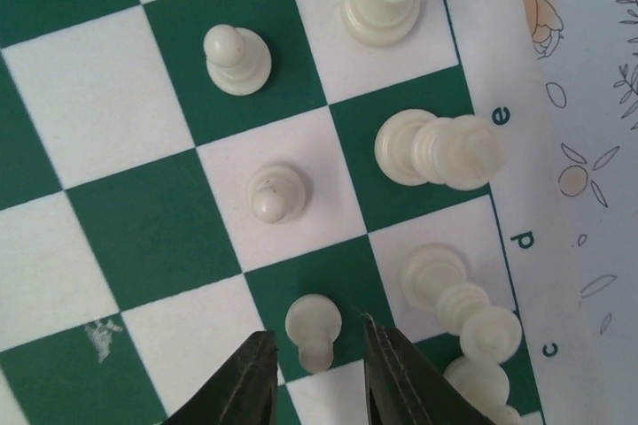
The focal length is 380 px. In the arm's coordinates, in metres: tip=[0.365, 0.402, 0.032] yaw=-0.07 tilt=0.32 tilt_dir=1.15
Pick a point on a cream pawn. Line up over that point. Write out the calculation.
Cream pawn: at (314, 328)
Where the gripper would land: (327, 342)
Gap right in the image ≈ -0.003 m
Gap up in the image ≈ 0.002 m
Image right, in the arm's axes = (cos(yaw), sin(yaw)) = (cos(-0.07), sin(-0.07)) = (0.998, -0.070)
Image up, in the arm's axes = (-sin(yaw), cos(yaw)) = (0.070, 0.998)
Move = gap right × image right + gap up × image up = -0.003 × (0.998, -0.070) + 0.002 × (0.070, 0.998) = (-0.003, 0.002) m
New position = tip + move = (0.365, 0.402) + (-0.003, 0.002) = (0.362, 0.404) m
Distance to move = √((-0.003)² + 0.002²) = 0.004 m
Already lined up (within 0.02 m)? 0.004 < 0.02, so yes
